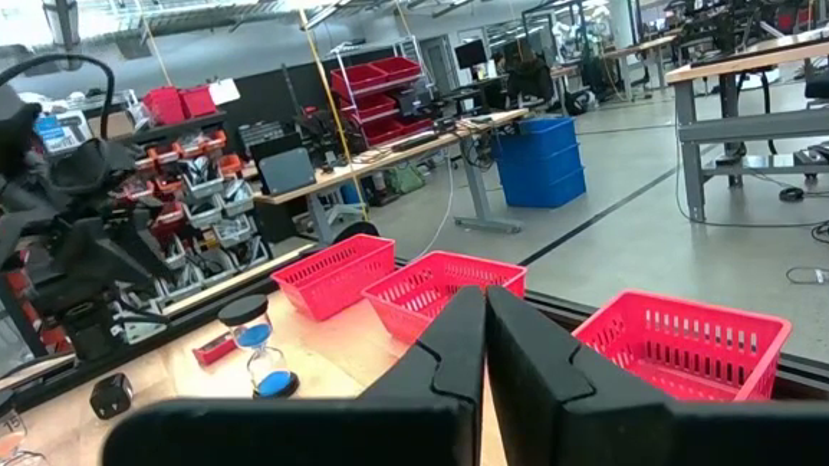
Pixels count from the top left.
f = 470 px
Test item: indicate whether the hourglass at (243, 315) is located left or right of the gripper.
Left, no doubt.
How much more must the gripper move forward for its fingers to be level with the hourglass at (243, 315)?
About 10.7 inches, forward only.
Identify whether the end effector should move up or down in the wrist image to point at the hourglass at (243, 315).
That's a move down.
